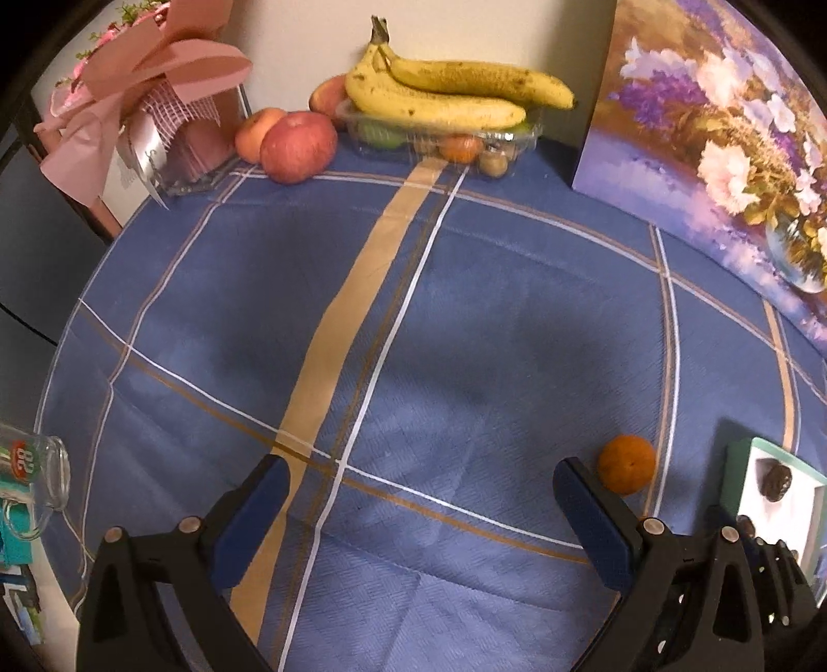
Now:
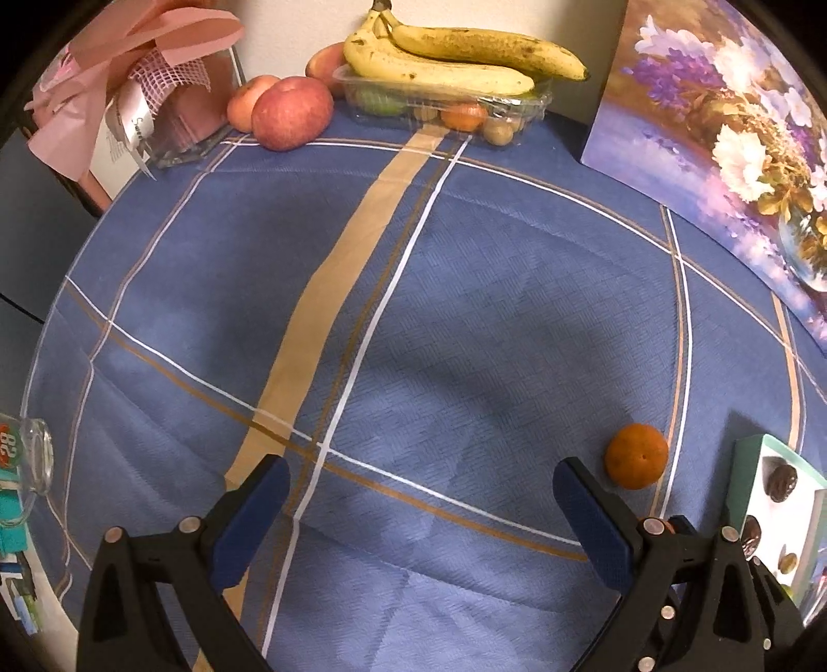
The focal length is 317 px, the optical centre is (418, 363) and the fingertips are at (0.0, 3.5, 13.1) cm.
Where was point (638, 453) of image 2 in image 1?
[627, 461]
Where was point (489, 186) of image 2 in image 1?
[485, 218]
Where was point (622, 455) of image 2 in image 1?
[612, 463]
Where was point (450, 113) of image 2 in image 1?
[447, 148]
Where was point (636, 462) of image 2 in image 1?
[625, 469]
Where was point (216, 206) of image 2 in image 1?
[229, 237]
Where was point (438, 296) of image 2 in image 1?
[440, 326]
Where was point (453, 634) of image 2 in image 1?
[460, 632]
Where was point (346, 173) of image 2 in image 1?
[352, 208]
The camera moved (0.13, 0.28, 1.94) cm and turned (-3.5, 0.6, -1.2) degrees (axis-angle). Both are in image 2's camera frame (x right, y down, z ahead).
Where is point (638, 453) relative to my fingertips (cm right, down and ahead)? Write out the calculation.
Same point in image 1: (627, 461)
Lens distortion: too large to triangulate
Estimated depth ≈ 12.5 cm
Right of the camera ≈ 10.9 cm
Down from the camera ≈ 4.5 cm
Offset = (right, down, depth) − fingertips = (10.9, 4.5, 12.5) − (0.0, 3.5, 13.1) = (10.9, 1.0, -0.6) cm
Between the fingers? no
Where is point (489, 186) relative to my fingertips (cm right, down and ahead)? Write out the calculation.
Same point in image 1: (485, 218)
Lens distortion: too large to triangulate
Estimated depth ≈ 20.1 cm
Right of the camera ≈ 5.2 cm
Down from the camera ≈ -12.9 cm
Offset = (right, down, depth) − fingertips = (5.2, -12.9, 20.1) − (0.0, 3.5, 13.1) = (5.2, -16.4, 7.0) cm
Between the fingers? no
